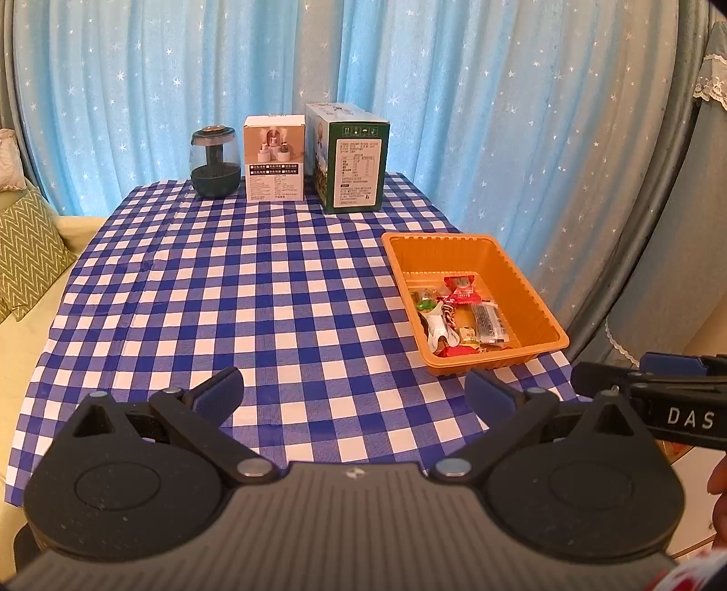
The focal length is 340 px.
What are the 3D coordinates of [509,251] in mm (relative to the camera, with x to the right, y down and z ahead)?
(572, -135, 1155)

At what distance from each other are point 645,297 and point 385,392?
3.716 ft

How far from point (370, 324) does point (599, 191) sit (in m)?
1.068

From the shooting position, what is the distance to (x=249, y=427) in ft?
1.100

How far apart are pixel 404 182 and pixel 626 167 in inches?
32.28

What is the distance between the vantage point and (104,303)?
0.444m

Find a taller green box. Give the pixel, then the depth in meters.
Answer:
[352, 159], 0.645 meters

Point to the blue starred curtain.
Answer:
[455,91]

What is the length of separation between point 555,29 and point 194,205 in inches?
43.35

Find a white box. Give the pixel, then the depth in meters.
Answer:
(274, 157), 0.683 meters

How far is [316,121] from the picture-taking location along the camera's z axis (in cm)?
67.5

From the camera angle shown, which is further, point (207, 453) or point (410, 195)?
point (410, 195)

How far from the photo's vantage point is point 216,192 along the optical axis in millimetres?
726

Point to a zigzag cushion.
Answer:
(27, 255)

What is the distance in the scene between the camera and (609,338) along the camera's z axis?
104.6 centimetres

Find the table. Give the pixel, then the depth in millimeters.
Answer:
(255,291), 507 millimeters

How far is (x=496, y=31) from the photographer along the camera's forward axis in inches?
26.63

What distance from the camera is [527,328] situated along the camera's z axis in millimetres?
451

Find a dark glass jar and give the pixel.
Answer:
(215,162)

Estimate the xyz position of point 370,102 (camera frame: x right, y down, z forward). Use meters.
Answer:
(0.045, -0.519, 0.853)

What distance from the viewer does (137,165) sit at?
3.188ft

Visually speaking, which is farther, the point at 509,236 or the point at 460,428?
the point at 509,236

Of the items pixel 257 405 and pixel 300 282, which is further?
pixel 300 282
